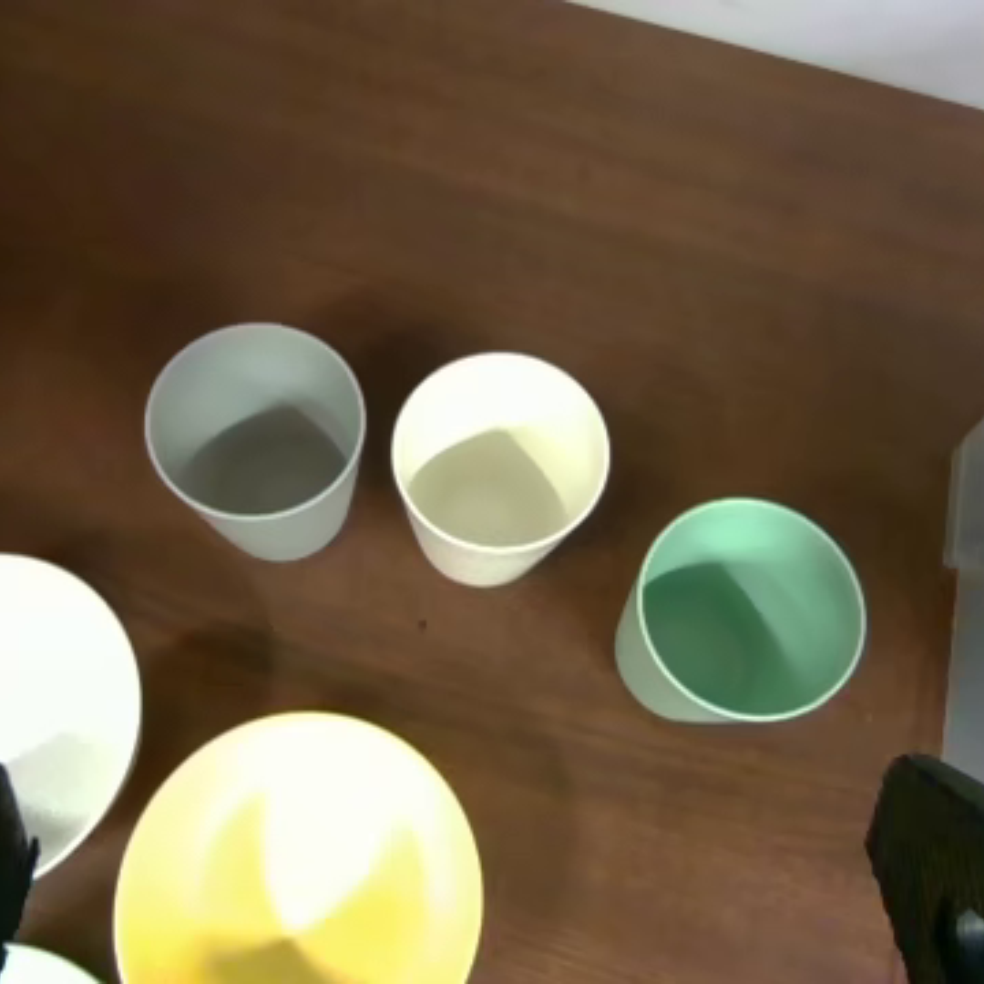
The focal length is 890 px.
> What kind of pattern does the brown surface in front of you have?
It has a streaky wood grain.
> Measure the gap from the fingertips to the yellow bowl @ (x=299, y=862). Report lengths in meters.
0.267 m
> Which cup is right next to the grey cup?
The cream-white cup.
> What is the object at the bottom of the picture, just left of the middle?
It is a yellow bowl.
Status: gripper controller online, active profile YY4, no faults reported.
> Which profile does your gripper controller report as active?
YY4
